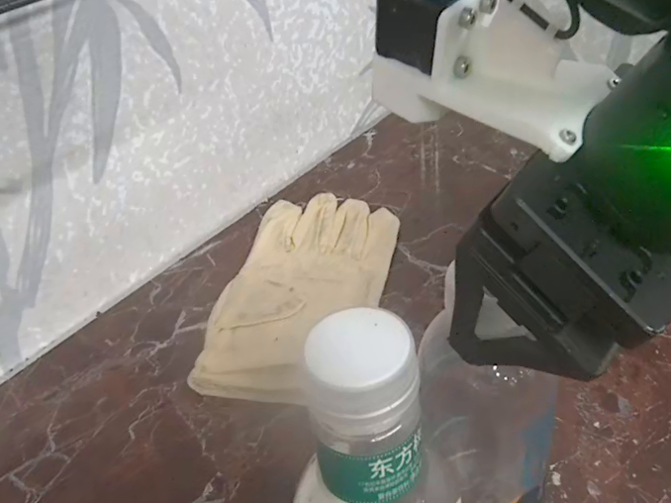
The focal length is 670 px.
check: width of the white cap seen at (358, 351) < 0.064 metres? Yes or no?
Yes.
